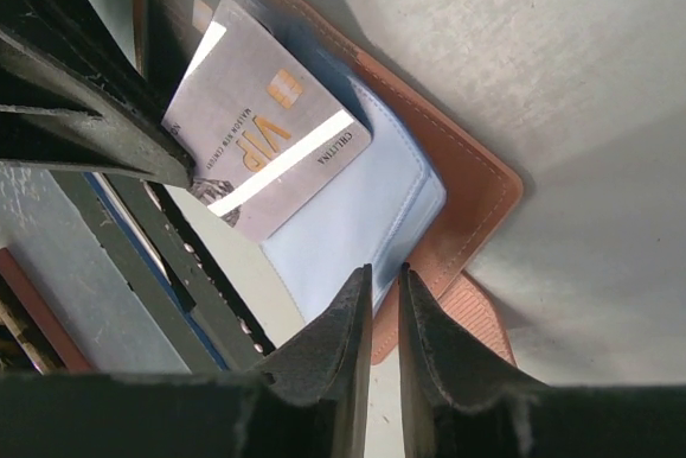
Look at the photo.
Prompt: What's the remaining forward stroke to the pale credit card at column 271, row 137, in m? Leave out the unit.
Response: 0.040

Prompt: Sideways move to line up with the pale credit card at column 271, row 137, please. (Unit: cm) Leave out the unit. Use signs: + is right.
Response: -3.5

